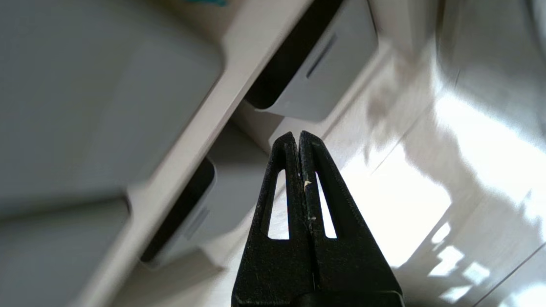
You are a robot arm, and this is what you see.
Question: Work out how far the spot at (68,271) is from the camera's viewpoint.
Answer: 15.6 in from the camera.

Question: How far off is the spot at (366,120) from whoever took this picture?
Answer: Estimated at 30.0 in.

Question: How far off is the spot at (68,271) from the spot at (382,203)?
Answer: Around 24.6 in.

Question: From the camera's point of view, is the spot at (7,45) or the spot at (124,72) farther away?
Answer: Probably the spot at (124,72).

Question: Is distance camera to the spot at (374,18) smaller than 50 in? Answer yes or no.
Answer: Yes

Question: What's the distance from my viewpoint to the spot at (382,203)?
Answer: That's 29.5 in.

